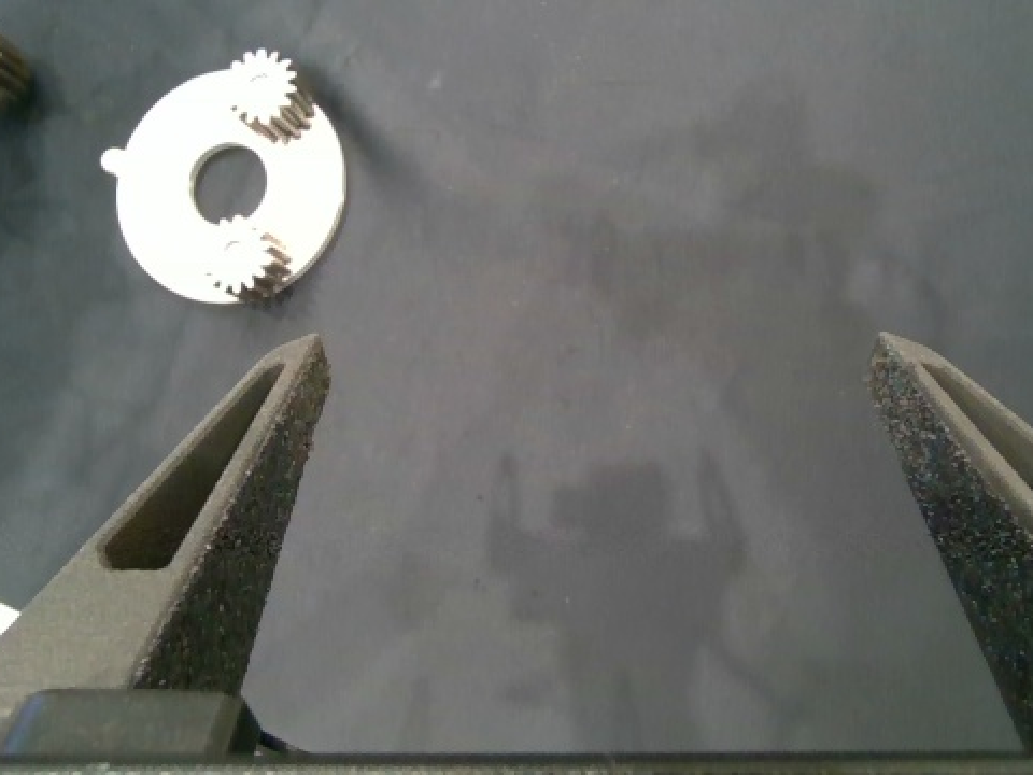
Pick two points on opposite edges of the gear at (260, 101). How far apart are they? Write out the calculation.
Real size ≈ 3.6 cm
Opposite edges: (238, 113), (295, 83)
Apparent size = sqrt((295 - 238)^2 + (113 - 83)^2) = 64 px
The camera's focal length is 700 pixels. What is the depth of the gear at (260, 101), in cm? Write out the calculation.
Depth = focal length * real size / apparent size = 700 * 3.6 / 64 = 39.4 cm
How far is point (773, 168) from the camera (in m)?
0.374
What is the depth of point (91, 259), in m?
0.418
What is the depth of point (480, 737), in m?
0.370
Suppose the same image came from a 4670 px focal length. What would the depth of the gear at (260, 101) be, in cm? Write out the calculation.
Depth = focal length * real size / apparent size = 4670 * 3.6 / 64 = 262.7 cm
